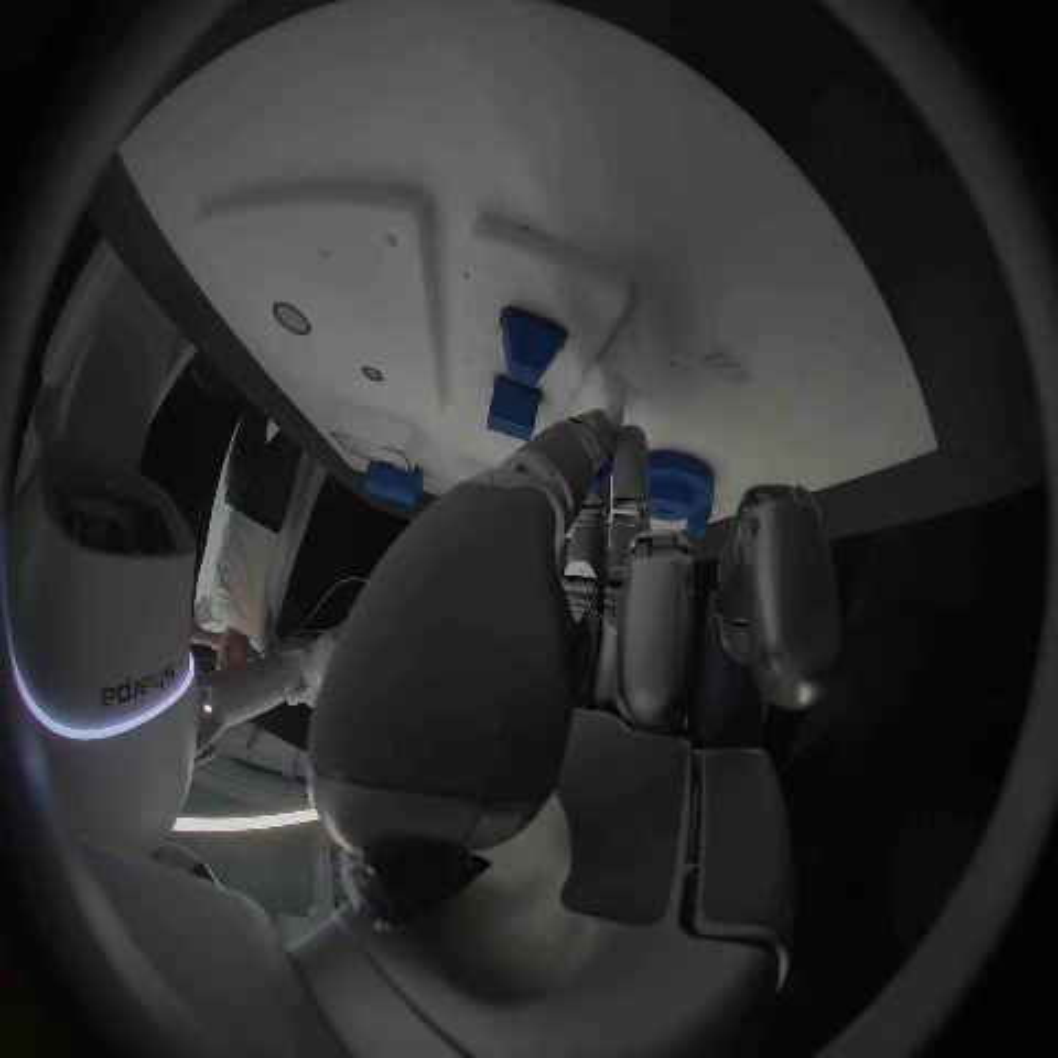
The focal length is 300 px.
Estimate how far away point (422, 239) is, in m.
0.075
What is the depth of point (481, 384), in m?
0.139
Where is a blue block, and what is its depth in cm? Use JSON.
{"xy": [530, 342], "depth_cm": 9.5}
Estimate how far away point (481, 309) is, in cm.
9.7
